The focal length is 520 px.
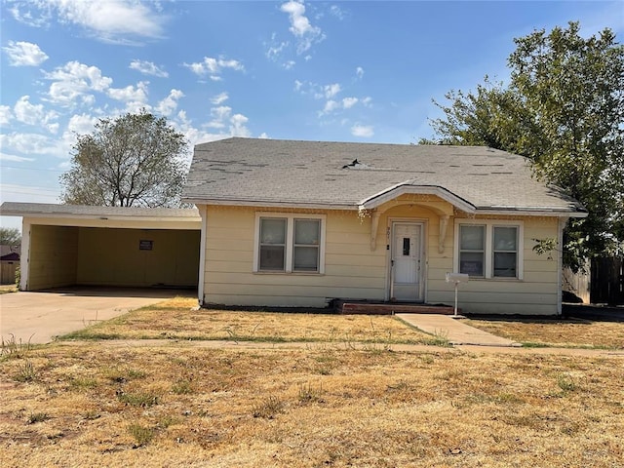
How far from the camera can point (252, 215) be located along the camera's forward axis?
13047mm

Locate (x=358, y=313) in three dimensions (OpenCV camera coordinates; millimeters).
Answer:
(1097, 1882, 12234)

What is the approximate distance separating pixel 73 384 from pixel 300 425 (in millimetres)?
2500

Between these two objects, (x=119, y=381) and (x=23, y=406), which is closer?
(x=23, y=406)

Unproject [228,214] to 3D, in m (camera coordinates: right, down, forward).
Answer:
(-2.10, -0.50, 12.98)

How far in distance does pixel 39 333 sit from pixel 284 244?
623 centimetres

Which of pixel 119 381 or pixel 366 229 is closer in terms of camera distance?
pixel 119 381

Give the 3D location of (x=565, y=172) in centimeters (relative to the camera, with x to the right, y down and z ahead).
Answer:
(686, -168, 1401)

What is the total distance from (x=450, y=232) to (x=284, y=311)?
4703mm

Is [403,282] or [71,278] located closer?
[403,282]

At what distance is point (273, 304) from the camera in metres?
13.1

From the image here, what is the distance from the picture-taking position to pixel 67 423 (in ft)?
13.6

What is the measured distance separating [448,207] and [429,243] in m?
1.13

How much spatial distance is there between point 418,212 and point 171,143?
81.7 feet

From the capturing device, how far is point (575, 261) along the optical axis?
14.4m

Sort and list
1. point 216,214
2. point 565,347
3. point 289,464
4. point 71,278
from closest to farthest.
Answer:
point 289,464, point 565,347, point 216,214, point 71,278

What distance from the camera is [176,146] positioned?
3466 cm

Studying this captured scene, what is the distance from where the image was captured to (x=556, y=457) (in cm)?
372

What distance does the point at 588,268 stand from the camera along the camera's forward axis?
18.3 m

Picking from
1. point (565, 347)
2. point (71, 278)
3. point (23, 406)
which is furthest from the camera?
point (71, 278)

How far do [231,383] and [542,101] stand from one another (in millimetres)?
12808

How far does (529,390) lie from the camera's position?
548 centimetres

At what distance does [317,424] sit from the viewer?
4270 mm
